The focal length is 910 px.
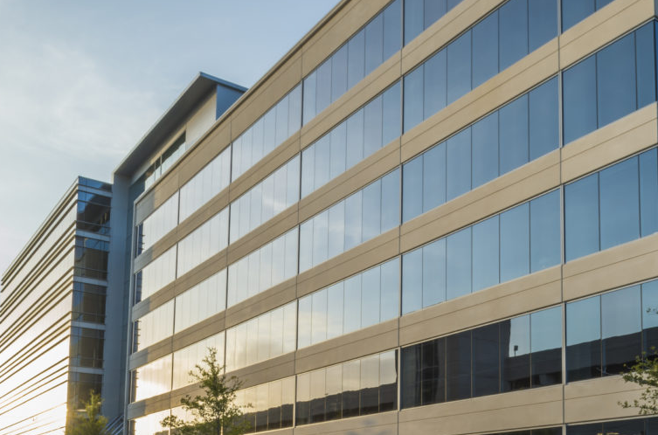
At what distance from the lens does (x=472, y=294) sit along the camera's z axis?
33.3 m

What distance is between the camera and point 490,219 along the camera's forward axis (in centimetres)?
3285

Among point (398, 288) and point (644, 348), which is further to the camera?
point (398, 288)

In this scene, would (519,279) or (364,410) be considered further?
(364,410)

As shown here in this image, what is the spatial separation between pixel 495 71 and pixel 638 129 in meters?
8.08

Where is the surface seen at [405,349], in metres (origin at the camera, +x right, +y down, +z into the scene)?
(3.15, 5.43, 37.12)

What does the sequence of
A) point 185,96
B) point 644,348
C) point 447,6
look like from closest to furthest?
point 644,348, point 447,6, point 185,96

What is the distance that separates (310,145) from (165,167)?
3022 cm

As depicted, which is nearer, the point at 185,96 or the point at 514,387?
the point at 514,387

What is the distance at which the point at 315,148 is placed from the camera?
1864 inches

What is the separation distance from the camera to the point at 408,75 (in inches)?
1547

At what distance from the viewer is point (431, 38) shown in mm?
37827

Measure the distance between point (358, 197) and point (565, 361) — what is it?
16.3 metres

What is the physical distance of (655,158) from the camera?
26086mm

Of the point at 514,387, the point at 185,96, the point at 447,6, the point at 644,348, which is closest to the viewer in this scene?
the point at 644,348

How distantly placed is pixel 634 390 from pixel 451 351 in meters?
9.72

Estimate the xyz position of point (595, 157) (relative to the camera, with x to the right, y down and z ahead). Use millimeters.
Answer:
(8387, -1890, 28131)

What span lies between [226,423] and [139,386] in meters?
29.4

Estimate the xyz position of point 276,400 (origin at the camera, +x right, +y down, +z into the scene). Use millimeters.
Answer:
(-2747, 9660, 48289)

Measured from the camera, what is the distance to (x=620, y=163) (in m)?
27.2

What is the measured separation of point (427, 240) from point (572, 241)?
8.60m

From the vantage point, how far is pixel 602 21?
2869 cm

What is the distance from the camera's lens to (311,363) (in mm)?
44960
